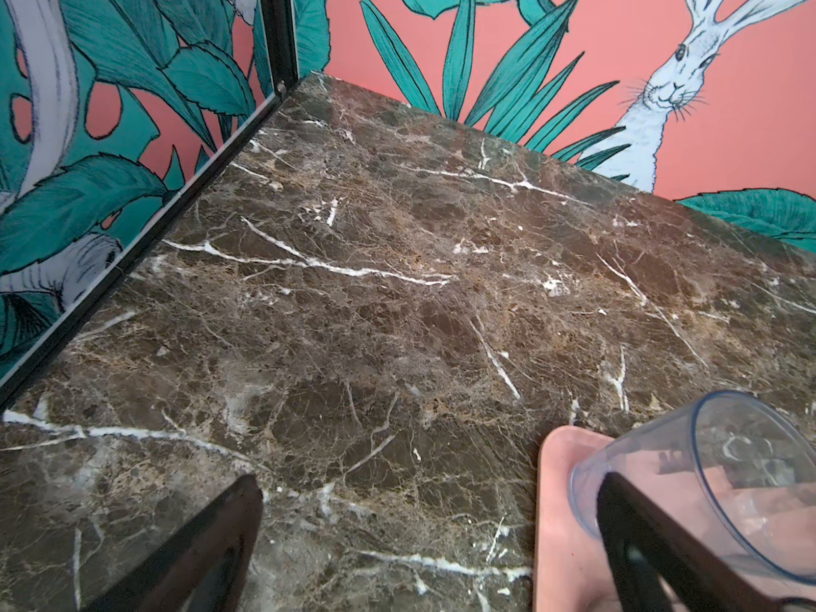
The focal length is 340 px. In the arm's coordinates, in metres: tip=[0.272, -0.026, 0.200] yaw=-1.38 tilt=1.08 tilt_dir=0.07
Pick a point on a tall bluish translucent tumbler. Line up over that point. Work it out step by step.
Tall bluish translucent tumbler: at (784, 502)
Going straight down, the gripper lands at: (363, 529)
Gap right in the image ≈ 0.222 m
Gap up in the image ≈ 0.007 m
Image right, in the arm's axes = (cos(yaw), sin(yaw)) = (cos(-1.38), sin(-1.38)) = (0.190, -0.982)
Image up, in the arm's axes = (-sin(yaw), cos(yaw)) = (0.982, 0.190)
Move = gap right × image right + gap up × image up = 0.222 × (0.190, -0.982) + 0.007 × (0.982, 0.190) = (0.049, -0.217) m
Target = tip + move = (0.272, -0.026) + (0.049, -0.217) = (0.321, -0.243) m
Length of the move = √(0.049² + (-0.217)²) = 0.222 m
Lined up before the move (within 0.02 m)? 0.222 ≥ 0.02, so no
